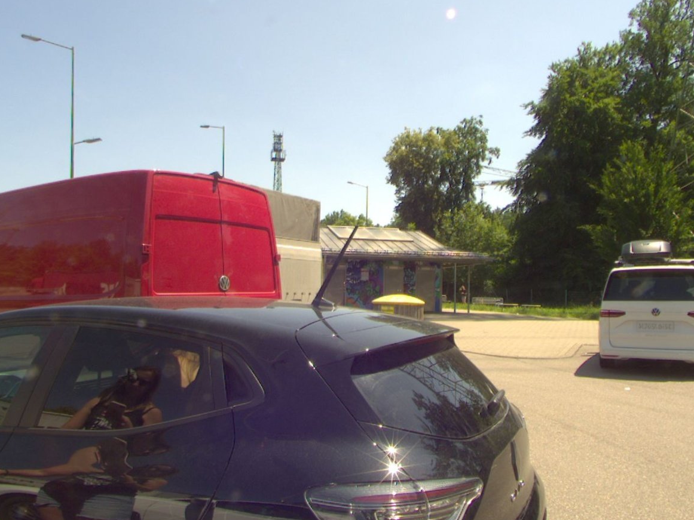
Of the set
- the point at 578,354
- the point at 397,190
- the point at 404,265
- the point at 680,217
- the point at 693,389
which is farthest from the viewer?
the point at 397,190

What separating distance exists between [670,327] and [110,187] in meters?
9.16

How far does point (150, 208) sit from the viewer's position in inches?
194

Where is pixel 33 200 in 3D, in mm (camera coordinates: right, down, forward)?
(-3191, -587, 5871)

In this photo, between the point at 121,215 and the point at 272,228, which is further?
the point at 272,228

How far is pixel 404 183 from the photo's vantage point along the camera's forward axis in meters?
63.5

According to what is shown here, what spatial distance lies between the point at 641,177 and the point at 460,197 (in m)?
30.8

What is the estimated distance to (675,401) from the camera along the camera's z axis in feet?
25.9

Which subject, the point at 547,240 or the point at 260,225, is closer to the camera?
the point at 260,225

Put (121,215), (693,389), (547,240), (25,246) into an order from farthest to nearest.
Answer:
(547,240), (693,389), (25,246), (121,215)

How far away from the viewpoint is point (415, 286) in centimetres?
3035

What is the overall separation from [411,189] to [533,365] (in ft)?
179

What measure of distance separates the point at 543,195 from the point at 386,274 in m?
25.8

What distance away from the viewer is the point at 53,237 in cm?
556

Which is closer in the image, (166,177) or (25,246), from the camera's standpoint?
(166,177)

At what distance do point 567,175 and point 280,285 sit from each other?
4837cm

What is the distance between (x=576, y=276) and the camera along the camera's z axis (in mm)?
51930

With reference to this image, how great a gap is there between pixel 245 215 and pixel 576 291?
50.0 meters

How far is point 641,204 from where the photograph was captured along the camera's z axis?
3226cm

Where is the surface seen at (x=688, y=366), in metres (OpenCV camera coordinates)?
(6.68, 2.01, 11.72)

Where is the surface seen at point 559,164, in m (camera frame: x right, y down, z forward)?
(18.07, -7.81, 51.25)

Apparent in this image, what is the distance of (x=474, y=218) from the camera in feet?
161

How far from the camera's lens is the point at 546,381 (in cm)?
970
